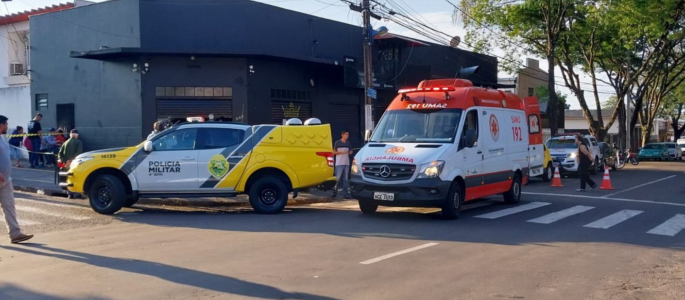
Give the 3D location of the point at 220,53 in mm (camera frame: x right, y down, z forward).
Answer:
(-3683, -2903, 19556)

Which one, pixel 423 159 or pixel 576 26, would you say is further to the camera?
pixel 576 26

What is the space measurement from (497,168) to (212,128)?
6103 millimetres

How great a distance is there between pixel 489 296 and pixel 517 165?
904 centimetres

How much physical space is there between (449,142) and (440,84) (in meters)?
2.28

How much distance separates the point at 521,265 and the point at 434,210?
543cm

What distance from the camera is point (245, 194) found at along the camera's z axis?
13.6m

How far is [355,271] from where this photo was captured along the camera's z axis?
7828 mm

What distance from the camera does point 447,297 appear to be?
674 cm

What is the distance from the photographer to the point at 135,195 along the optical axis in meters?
13.0

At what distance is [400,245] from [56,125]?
1697cm

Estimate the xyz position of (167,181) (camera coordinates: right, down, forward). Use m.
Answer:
(-3.47, 0.62, 12.82)

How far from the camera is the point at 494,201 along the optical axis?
15693 millimetres

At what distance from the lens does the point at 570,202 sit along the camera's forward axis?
15970mm

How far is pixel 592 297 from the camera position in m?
6.90

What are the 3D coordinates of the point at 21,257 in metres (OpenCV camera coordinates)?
(-4.32, 1.45, 8.65)

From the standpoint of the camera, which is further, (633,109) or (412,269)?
(633,109)

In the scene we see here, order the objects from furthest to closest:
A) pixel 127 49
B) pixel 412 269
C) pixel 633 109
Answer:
1. pixel 633 109
2. pixel 127 49
3. pixel 412 269

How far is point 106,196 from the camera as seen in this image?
12822 mm

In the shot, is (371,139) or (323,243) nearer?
(323,243)

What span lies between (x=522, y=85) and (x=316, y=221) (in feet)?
138

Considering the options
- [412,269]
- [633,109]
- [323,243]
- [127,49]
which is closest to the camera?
[412,269]

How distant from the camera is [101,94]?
20.8 metres
